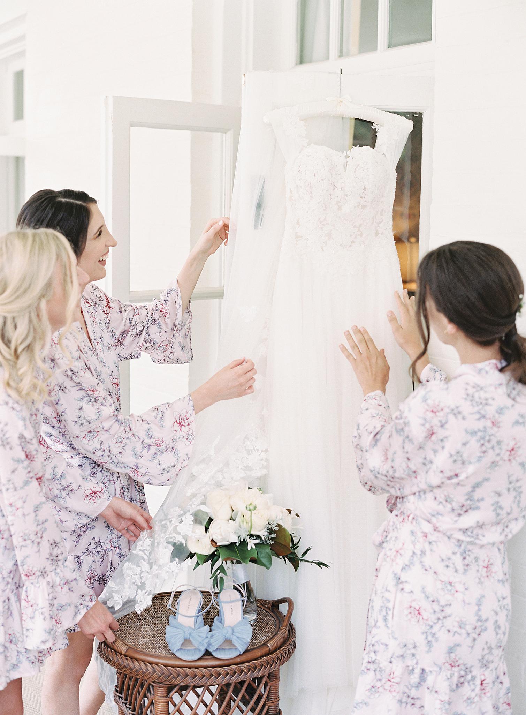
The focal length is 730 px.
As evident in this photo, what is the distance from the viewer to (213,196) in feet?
9.00

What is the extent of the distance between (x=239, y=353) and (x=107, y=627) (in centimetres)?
74

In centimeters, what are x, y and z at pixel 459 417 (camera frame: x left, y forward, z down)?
(-36, 135, 11)

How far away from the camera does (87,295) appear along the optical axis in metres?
2.04

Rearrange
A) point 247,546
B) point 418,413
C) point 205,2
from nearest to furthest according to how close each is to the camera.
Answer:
1. point 418,413
2. point 247,546
3. point 205,2

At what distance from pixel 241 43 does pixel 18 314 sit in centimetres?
169

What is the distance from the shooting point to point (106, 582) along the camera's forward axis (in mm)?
1933

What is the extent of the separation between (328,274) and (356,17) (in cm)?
105

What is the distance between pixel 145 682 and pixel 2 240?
101cm

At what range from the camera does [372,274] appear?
6.34 feet

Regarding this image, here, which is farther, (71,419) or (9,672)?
(71,419)

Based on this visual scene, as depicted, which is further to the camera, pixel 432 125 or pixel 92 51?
pixel 92 51

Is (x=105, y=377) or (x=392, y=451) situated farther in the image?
(x=105, y=377)

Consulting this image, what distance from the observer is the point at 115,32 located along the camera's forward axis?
3.13m

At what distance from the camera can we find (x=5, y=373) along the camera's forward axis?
56.1 inches

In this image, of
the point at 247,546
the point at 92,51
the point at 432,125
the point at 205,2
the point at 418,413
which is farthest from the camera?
the point at 92,51

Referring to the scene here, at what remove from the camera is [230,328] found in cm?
194

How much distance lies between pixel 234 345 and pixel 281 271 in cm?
23

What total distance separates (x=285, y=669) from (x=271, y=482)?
499 millimetres

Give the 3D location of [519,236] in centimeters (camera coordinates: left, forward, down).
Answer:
(-60, 170, -28)

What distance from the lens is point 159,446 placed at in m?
1.83

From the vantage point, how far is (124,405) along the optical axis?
2.47 metres

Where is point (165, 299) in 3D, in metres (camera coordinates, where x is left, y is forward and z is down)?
(0.30, 2.23, -0.18)
